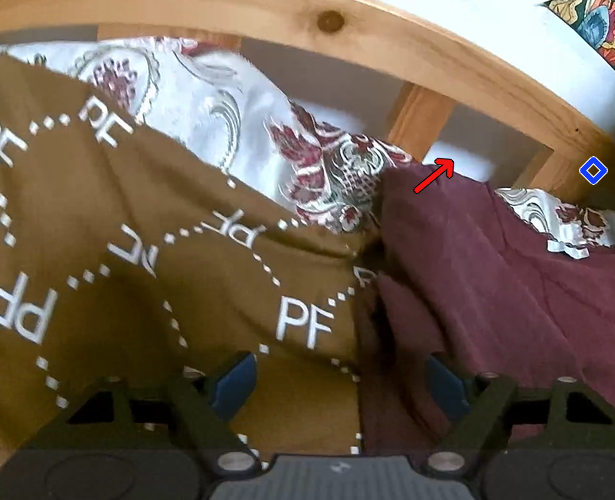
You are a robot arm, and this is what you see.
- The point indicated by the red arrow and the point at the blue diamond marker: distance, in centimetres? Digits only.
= 20
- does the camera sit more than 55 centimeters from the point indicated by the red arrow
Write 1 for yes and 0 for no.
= 0
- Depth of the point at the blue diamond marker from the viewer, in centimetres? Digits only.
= 32
